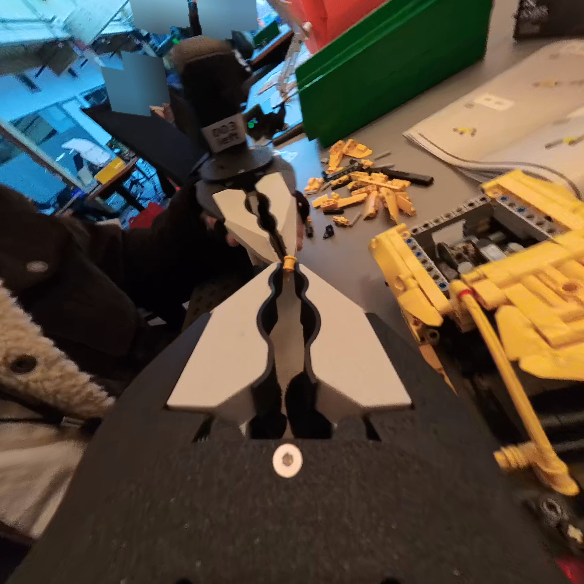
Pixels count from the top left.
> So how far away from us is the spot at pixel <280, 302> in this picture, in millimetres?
281 mm
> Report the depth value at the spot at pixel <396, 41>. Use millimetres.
345 mm
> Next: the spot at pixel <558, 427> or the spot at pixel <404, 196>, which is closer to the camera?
the spot at pixel <558, 427>
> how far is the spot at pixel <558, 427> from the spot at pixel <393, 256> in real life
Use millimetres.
120 mm
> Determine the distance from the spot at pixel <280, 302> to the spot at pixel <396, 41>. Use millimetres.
404 mm
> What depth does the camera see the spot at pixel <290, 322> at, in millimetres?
257 mm
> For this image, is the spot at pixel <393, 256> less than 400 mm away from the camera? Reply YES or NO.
YES
